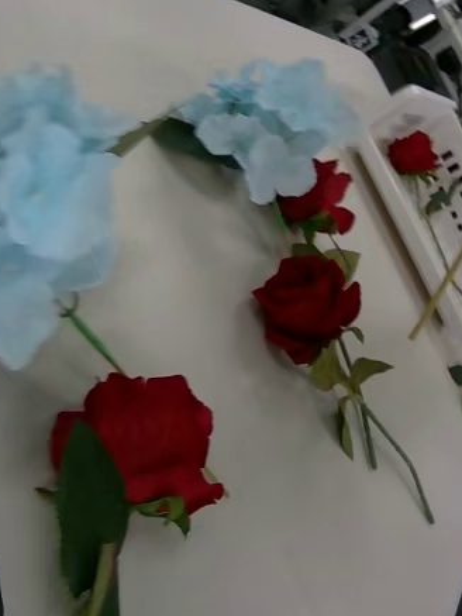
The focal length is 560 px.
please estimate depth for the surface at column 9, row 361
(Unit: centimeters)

19.5 cm

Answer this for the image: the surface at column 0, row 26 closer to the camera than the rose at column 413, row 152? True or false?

True

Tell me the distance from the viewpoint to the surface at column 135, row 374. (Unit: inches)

14.0 in

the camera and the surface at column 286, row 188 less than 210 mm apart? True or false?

False

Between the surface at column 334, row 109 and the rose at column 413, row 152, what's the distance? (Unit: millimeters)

442 mm

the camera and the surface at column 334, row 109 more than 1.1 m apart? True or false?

False

